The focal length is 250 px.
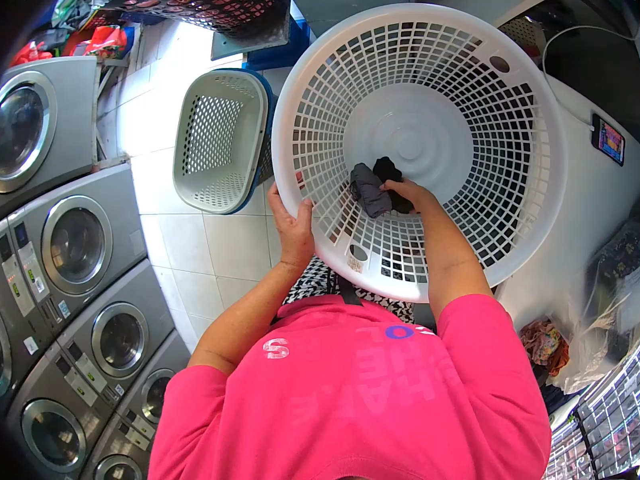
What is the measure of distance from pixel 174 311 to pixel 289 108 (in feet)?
7.138

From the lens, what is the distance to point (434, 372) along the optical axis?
18.5 cm

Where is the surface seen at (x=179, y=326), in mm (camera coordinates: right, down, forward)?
(-1376, 810, 1983)

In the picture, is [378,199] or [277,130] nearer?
[277,130]

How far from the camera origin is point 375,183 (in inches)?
21.32

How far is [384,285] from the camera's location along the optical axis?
1.221 ft

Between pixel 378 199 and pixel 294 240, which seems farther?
pixel 378 199

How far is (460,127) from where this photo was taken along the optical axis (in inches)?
19.96

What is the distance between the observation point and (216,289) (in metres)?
1.600

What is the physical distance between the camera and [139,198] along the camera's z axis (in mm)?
1480

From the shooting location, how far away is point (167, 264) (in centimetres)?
159.4

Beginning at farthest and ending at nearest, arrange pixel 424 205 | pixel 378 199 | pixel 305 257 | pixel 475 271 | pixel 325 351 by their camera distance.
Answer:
pixel 378 199 > pixel 424 205 > pixel 305 257 > pixel 475 271 > pixel 325 351

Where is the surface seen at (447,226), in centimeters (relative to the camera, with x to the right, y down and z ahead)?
(19.3, -2.2, 33.6)

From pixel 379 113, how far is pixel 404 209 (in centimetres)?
24.9

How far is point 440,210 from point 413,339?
0.808ft

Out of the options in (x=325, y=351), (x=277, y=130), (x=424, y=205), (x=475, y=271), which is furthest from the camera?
(x=424, y=205)

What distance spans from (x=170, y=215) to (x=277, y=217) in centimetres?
144.6

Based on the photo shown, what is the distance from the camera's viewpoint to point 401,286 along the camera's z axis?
14.73 inches

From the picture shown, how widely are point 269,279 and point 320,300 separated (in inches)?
4.56

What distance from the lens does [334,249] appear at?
37.9cm

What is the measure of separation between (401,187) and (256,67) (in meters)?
0.980

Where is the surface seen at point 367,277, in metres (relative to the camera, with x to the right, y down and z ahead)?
(0.074, 0.057, 0.374)
